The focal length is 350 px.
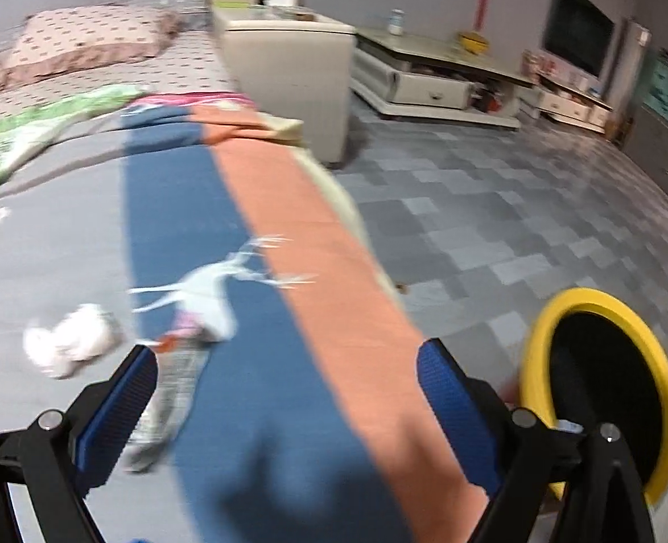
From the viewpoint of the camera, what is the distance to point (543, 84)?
2.742m

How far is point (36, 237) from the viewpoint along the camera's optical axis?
0.315 m

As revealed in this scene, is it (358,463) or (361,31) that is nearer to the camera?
(358,463)

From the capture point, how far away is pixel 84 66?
94.7 centimetres

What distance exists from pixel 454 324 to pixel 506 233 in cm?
60.8

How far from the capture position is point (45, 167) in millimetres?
404

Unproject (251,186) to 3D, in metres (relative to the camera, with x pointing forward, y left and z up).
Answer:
(0.403, 0.098, 0.102)

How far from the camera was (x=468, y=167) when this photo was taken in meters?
1.692

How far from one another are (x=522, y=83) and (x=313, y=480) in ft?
8.870

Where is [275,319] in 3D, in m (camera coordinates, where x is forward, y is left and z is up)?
(0.287, 0.048, -0.040)

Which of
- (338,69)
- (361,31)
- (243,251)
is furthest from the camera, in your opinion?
(361,31)

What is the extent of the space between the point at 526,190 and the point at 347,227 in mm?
1680

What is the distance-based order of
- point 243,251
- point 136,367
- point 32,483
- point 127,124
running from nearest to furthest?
1. point 32,483
2. point 136,367
3. point 243,251
4. point 127,124

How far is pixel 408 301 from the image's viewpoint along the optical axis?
3.329 ft

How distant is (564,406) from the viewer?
0.399 metres

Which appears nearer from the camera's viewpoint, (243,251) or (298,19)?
(243,251)

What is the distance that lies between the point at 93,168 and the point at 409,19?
8.278 ft

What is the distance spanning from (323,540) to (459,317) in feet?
2.997

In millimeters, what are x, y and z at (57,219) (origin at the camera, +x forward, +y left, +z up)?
(340, 348, 63)

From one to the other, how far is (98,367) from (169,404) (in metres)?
0.080

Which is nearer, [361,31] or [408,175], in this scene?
[408,175]

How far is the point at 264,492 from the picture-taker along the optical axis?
7.64 inches

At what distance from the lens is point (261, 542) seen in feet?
0.555
